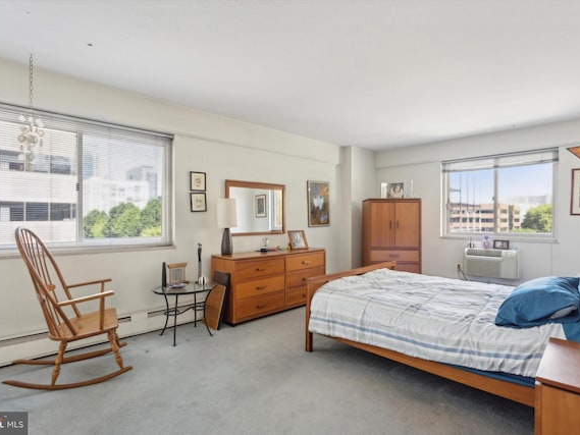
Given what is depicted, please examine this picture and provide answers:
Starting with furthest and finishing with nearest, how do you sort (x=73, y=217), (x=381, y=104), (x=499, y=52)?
(x=381, y=104) → (x=73, y=217) → (x=499, y=52)

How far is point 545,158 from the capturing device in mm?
4600

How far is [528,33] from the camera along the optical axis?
2262 mm

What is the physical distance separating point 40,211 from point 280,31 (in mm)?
2692

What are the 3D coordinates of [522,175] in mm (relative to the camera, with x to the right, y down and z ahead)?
(3500, -630, 4827)

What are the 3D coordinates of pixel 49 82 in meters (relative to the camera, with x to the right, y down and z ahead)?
(-2.17, -1.22, 2.79)

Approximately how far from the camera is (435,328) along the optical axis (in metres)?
2.14

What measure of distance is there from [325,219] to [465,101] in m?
2.73

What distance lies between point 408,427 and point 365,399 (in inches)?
13.3

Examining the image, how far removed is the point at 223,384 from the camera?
235 cm

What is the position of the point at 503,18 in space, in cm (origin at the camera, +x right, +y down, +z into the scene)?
(140, -131, 210)

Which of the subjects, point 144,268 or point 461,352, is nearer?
point 461,352

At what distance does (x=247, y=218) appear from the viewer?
4.41m

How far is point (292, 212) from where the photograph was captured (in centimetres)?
503

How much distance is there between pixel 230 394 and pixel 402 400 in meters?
1.18

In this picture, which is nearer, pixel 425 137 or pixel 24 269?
pixel 24 269

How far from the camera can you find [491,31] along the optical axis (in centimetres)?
224

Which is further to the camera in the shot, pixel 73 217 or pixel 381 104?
pixel 381 104

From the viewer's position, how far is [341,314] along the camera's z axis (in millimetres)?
2643

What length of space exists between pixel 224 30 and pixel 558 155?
15.7 ft

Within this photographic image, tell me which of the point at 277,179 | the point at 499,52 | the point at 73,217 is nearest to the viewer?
the point at 499,52

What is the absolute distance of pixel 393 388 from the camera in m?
2.30

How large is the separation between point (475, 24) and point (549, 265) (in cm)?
389
